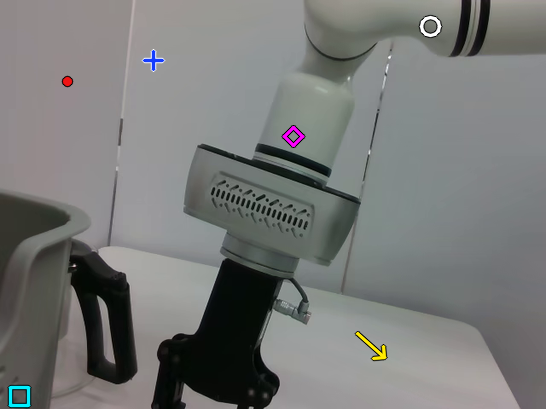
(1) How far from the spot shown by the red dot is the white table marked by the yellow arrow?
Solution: 515 mm
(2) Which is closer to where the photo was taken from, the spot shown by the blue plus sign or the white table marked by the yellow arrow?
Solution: The white table marked by the yellow arrow
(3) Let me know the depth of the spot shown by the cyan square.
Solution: 231 mm
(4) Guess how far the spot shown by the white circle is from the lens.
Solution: 321 mm
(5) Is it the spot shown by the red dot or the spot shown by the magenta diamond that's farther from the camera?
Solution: The spot shown by the red dot
